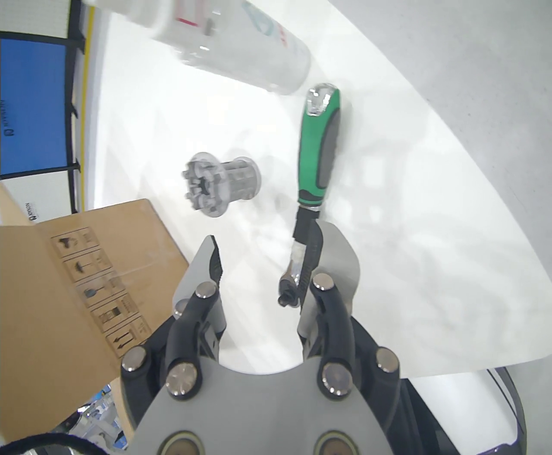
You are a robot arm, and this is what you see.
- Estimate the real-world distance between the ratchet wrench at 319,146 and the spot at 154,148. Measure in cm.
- 28.0 centimetres
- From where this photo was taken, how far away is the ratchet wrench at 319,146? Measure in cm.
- 14.3 centimetres
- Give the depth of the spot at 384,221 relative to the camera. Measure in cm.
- 16.2 centimetres
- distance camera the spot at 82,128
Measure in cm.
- 205.5 centimetres
